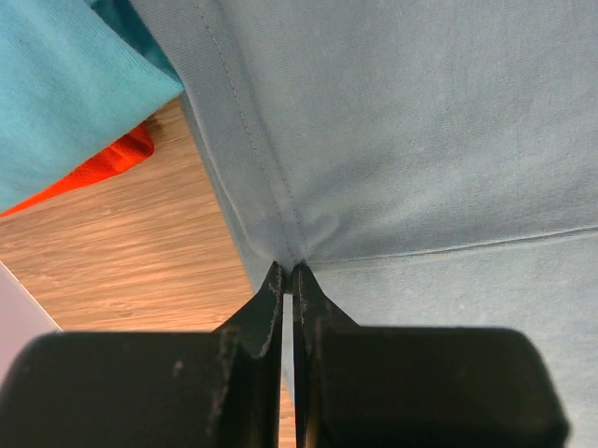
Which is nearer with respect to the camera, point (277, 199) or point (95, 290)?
point (277, 199)

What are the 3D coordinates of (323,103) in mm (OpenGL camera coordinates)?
(8, 41, -123)

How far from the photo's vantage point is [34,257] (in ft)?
0.65

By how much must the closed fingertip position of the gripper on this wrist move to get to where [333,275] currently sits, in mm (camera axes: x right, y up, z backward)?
(18, -4, -12)

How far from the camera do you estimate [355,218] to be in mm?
143

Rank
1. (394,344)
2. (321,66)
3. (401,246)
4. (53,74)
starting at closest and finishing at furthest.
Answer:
(394,344) < (53,74) < (321,66) < (401,246)

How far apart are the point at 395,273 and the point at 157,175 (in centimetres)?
10.8

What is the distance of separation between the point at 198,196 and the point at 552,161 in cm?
13.0

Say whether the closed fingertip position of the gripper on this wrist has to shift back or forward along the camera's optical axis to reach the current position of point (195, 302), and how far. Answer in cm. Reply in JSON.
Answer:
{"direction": "forward", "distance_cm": 4.1}

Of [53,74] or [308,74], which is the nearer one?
[53,74]

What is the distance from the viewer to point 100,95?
0.319 ft

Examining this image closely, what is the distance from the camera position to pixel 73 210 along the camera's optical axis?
0.568 feet

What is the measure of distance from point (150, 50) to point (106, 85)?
0.056 feet

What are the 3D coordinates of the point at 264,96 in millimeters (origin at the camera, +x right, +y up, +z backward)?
(-12, 44, -125)

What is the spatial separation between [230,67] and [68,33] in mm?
47

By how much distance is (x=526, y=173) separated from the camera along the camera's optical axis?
121 mm

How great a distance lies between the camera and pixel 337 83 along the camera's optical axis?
11.8 cm

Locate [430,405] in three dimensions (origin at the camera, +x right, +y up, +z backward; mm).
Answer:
(11, -15, -30)

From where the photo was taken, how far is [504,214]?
13.0 centimetres

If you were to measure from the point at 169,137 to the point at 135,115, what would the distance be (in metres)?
0.04

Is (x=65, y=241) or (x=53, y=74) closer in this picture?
(x=53, y=74)

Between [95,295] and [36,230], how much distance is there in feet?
0.15

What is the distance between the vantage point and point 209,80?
0.393 feet

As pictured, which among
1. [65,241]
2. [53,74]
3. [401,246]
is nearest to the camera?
[53,74]

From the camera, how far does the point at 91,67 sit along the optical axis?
9.2 cm

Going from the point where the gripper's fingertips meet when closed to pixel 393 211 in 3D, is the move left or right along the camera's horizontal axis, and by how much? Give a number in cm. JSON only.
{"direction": "right", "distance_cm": 3.9}

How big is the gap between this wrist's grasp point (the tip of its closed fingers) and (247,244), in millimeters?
26
